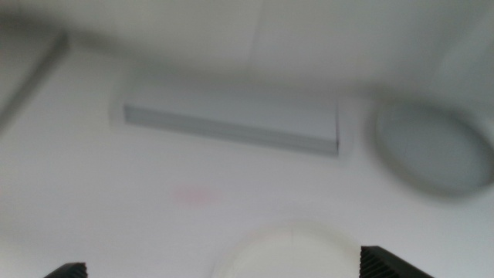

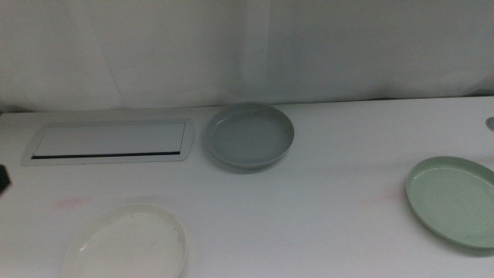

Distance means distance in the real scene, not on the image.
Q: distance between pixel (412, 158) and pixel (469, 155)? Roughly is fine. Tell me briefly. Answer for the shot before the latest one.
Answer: Around 4 in, point to point.
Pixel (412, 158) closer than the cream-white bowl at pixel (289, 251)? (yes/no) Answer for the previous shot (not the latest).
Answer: No.
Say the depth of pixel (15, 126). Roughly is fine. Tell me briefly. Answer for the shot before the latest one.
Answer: Estimated at 18 in.
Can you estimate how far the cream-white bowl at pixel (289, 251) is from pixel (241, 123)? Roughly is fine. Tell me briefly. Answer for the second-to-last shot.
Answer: Around 8 in, point to point.
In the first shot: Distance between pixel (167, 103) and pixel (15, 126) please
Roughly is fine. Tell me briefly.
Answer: Somewhere around 8 in.
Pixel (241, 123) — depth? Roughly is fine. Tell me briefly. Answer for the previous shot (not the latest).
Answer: 20 in or so.
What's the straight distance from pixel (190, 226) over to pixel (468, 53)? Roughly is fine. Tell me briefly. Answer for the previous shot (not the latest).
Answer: Around 18 in.
